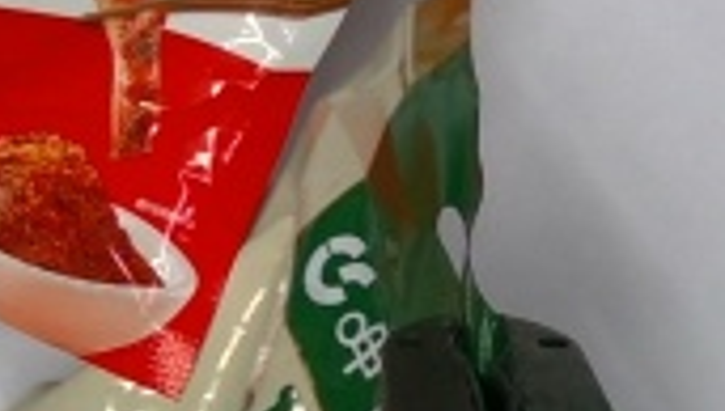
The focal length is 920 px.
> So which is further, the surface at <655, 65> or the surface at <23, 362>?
The surface at <655, 65>
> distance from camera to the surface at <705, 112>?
0.237m
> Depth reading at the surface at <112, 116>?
0.211m
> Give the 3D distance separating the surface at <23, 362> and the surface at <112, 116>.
0.059m
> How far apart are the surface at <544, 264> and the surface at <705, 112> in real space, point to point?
0.060m
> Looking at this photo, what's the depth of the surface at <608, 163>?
0.231m
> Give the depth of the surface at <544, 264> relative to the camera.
0.220m
